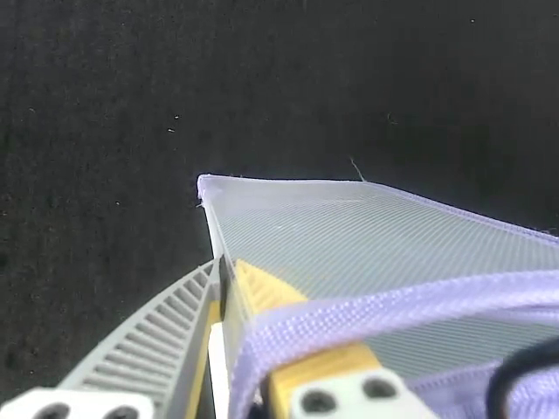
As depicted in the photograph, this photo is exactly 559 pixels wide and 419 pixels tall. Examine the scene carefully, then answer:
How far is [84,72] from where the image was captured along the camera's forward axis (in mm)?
262

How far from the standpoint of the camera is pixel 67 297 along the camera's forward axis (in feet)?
0.879

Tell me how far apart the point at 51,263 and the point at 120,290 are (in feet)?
0.157

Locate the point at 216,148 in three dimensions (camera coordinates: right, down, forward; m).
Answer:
(-0.037, -0.039, 0.277)

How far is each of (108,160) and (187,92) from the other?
0.070 meters

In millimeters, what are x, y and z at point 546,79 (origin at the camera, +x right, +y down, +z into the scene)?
(218, -98, 313)

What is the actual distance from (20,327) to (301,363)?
25.0cm

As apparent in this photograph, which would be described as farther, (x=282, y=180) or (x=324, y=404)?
(x=282, y=180)

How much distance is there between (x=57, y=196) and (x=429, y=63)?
0.280 m

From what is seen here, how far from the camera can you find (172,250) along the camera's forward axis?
0.276 m

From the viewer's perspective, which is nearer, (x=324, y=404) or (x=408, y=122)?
(x=324, y=404)

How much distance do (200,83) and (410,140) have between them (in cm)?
15.9

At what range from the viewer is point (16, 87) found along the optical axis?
0.256 meters

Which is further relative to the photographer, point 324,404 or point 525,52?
point 525,52

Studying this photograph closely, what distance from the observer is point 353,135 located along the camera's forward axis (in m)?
0.291

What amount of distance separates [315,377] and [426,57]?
27.8 cm

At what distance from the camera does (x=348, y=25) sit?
286 millimetres

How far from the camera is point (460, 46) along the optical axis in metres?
0.300

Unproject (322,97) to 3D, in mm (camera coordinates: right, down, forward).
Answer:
(38, -77, 286)

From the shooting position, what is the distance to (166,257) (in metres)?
0.276

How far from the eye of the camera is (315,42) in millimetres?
283
